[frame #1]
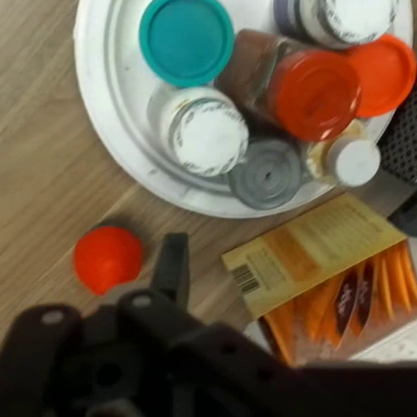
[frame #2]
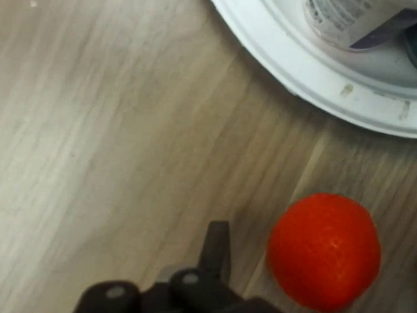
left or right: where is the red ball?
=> Right
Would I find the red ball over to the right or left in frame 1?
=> Left
